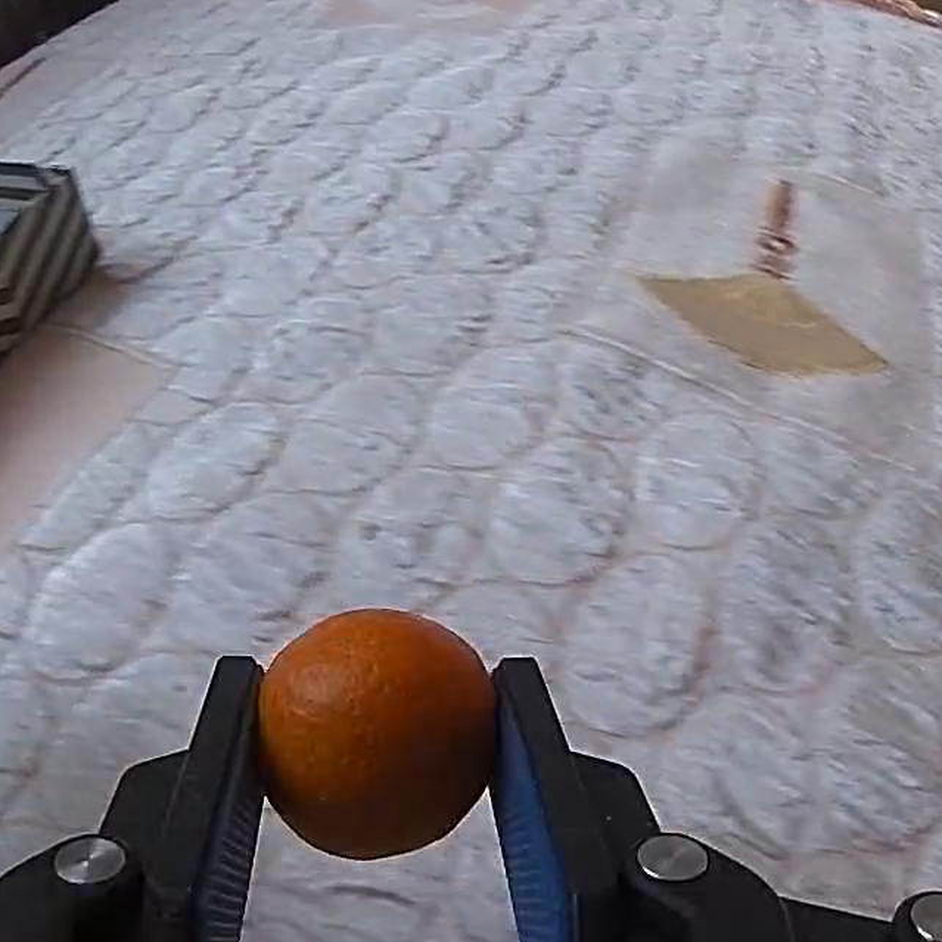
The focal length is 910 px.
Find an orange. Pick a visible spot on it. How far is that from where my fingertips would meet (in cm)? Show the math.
Where the fingertips would meet: at (365, 706), depth: about 12.9 cm
Orange: at (372, 711), depth: about 10.1 cm
Forward = object depth - fingertip depth = 10.1 - 12.9 = -2.8 cm
Right of the fingertips: about 0.1 cm
Down from the fingertips: about -0.7 cm
Distance = sqrt(forward^2 + right^2 + down^2) = sqrt((-2.8)^2 + 0.1^2 + (-0.7)^2) = 2.9 cm
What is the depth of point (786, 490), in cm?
19.7
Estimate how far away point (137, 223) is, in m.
0.31
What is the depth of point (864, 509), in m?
0.19
